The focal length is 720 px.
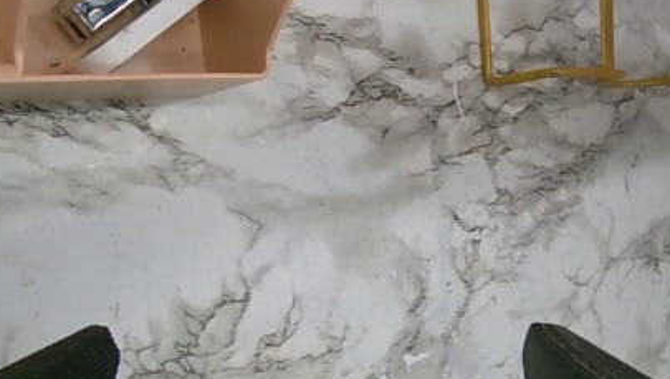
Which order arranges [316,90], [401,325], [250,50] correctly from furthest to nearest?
[401,325]
[316,90]
[250,50]

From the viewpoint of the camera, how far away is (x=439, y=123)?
36.7 cm

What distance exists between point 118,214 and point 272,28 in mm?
85

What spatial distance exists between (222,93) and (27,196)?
0.085m

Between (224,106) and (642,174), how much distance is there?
1.117 feet

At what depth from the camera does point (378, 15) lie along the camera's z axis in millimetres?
343

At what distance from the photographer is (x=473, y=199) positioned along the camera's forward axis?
38.3 centimetres

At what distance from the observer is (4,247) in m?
0.231

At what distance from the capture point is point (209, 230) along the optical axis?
0.280 m

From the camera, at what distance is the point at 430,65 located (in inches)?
14.38

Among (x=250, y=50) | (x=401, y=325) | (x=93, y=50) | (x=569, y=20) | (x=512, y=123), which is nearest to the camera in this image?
(x=93, y=50)

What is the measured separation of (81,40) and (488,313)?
0.824 feet

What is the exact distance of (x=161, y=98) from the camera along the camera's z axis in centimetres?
26.9

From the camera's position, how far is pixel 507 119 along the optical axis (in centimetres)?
40.4

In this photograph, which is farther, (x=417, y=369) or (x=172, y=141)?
(x=417, y=369)

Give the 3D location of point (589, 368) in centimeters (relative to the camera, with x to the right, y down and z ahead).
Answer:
(4.1, 2.9, 11.1)

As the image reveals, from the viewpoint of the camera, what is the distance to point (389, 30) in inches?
13.70

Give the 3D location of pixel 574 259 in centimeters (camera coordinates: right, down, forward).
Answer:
(15.1, 4.4, 44.3)

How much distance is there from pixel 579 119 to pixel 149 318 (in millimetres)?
307

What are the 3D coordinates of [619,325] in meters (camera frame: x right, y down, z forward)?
(0.194, 0.093, 0.477)

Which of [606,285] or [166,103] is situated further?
[606,285]

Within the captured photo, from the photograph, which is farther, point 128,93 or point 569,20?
point 569,20

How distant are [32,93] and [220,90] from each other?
69 mm
